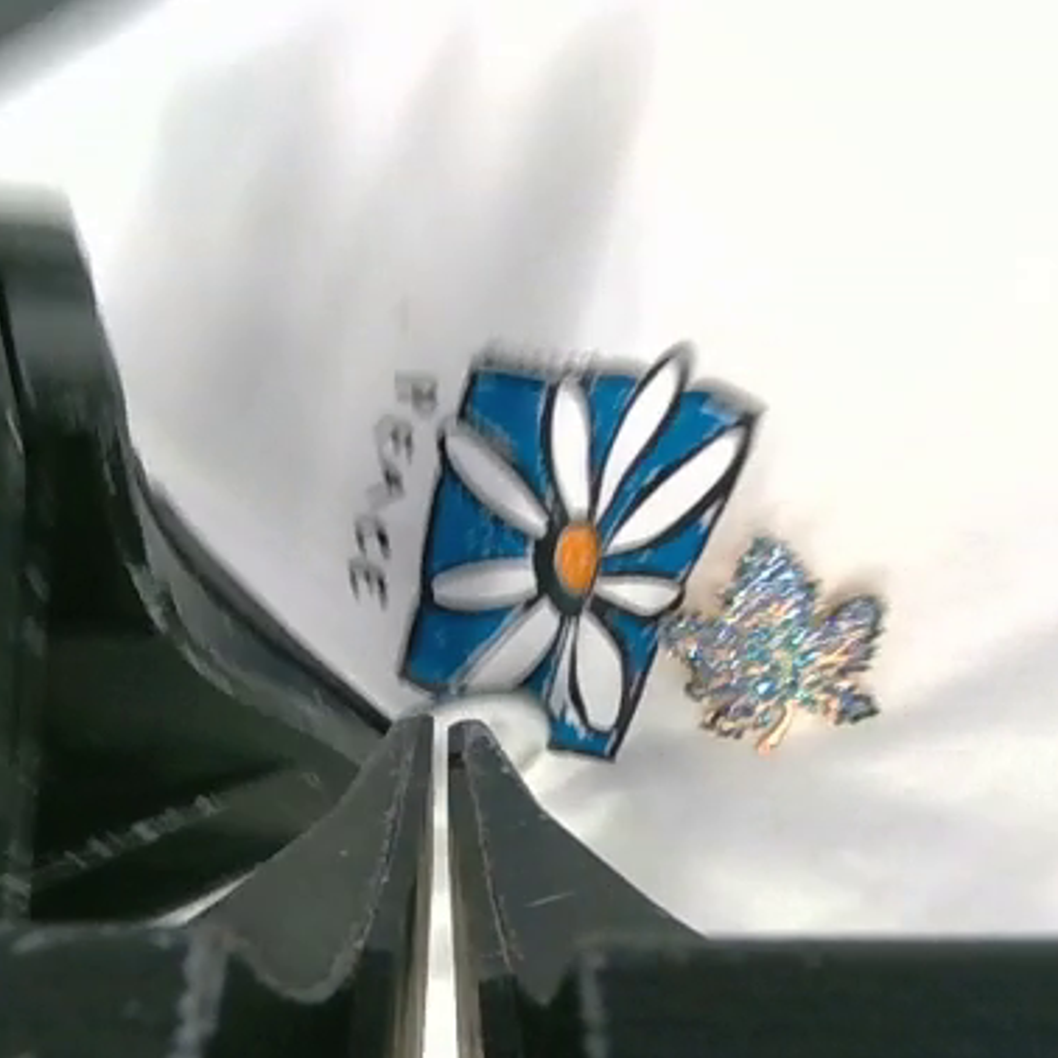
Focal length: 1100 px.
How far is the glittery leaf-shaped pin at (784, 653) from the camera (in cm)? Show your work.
Real span ≈ 3.6 cm
Endpoints: (708, 726), (842, 600)
Span in pixels = √((842 − 708)² + (726 − 600)²) = 184 px
Distance from the camera = focal length × real span / span in pixels = 1100 × 3.6 / 184 = 21.5 cm
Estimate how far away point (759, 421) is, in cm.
22.0
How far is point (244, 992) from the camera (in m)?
0.04
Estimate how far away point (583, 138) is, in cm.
23.8
